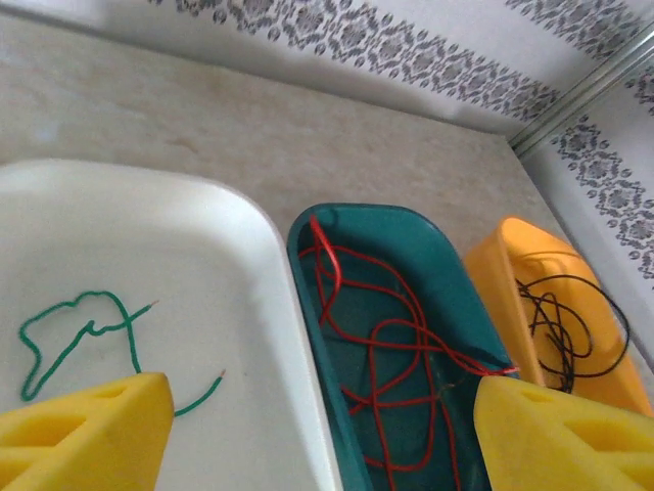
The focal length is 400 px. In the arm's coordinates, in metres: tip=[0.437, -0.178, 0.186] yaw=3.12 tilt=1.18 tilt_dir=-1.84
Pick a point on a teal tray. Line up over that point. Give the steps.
Teal tray: at (307, 306)
Where the gripper would land: (156, 481)
Gap right in the picture ≈ 0.050 m
Gap up in the picture ≈ 0.088 m
Picture right, in the arm's axes = (cos(yaw), sin(yaw)) = (cos(3.12), sin(3.12)) = (-1.000, 0.022)
Picture up, in the arm's axes = (-sin(yaw), cos(yaw)) = (-0.022, -1.000)
Move = gap right × picture right + gap up × picture up = 0.050 × (-1.000, 0.022) + 0.088 × (-0.022, -1.000) = (-0.052, -0.087) m
New position = tip + move = (0.437, -0.178) + (-0.052, -0.087) = (0.385, -0.265) m
Distance to move = √((-0.052)² + (-0.087)²) = 0.101 m
Lined up to begin with (within 0.02 m)? 0.101 ≥ 0.02, so no
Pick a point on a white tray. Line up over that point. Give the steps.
White tray: at (153, 235)
Where the gripper would land: (156, 481)
Gap right in the picture ≈ -0.040 m
Gap up in the picture ≈ 0.138 m
Picture right, in the arm's axes = (cos(yaw), sin(yaw)) = (cos(3.12), sin(3.12)) = (-1.000, 0.022)
Picture up, in the arm's axes = (-sin(yaw), cos(yaw)) = (-0.022, -1.000)
Move = gap right × picture right + gap up × picture up = -0.040 × (-1.000, 0.022) + 0.138 × (-0.022, -1.000) = (0.037, -0.139) m
New position = tip + move = (0.437, -0.178) + (0.037, -0.139) = (0.474, -0.317) m
Distance to move = √(0.037² + (-0.139)²) = 0.144 m
Lined up to begin with (within 0.02 m)? 0.144 ≥ 0.02, so no
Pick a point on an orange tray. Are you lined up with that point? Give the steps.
Orange tray: at (489, 276)
Where the gripper would land: (156, 481)
Gap right in the picture ≈ 0.260 m
Gap up in the picture ≈ 0.189 m
Picture right, in the arm's axes = (cos(yaw), sin(yaw)) = (cos(3.12), sin(3.12)) = (-1.000, 0.022)
Picture up, in the arm's axes = (-sin(yaw), cos(yaw)) = (-0.022, -1.000)
Move = gap right × picture right + gap up × picture up = 0.260 × (-1.000, 0.022) + 0.189 × (-0.022, -1.000) = (-0.264, -0.183) m
New position = tip + move = (0.437, -0.178) + (-0.264, -0.183) = (0.173, -0.361) m
Distance to move = √((-0.264)² + (-0.183)²) = 0.321 m
Lined up (within 0.02 m)? 0.321 ≥ 0.02, so no
